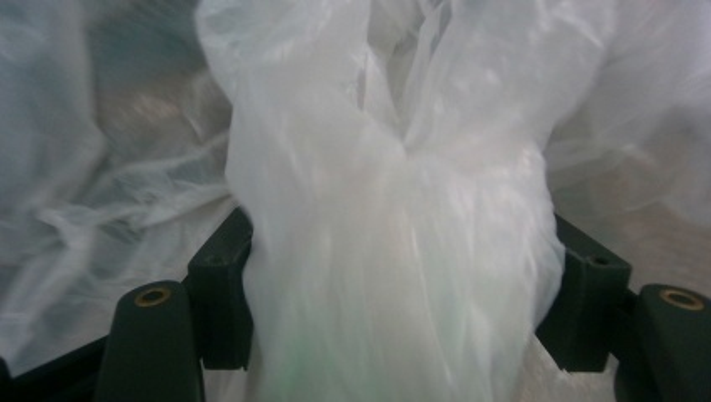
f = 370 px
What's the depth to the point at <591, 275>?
The z-distance from the camera to the point at <591, 275> is 7.4 centimeters.
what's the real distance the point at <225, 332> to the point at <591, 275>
The point at <225, 332> and the point at <591, 275> are 7.6 centimeters apart.
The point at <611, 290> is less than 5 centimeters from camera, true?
Nope
